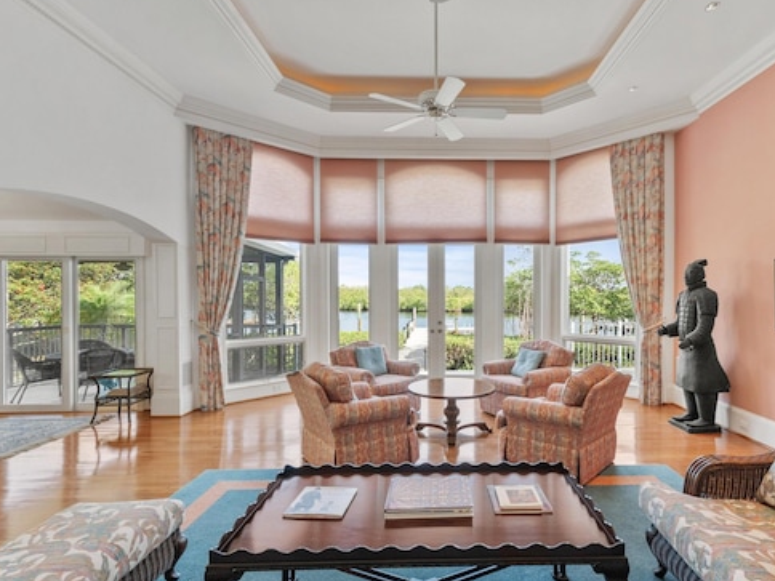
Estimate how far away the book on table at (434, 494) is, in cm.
205.7
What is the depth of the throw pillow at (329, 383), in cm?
349.8
